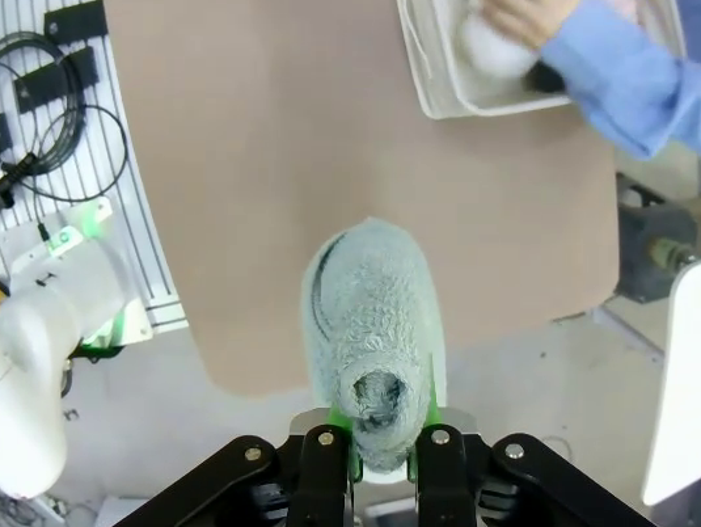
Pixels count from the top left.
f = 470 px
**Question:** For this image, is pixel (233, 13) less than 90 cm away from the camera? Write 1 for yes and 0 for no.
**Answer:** 1

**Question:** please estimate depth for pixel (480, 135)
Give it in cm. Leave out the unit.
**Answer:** 54.5

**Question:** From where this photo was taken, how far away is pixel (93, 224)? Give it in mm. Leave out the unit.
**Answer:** 667

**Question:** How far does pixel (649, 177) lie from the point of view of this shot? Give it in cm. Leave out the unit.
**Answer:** 157.3

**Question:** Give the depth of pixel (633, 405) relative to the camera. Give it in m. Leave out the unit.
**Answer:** 1.921

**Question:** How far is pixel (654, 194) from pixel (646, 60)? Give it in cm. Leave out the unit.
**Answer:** 128.0

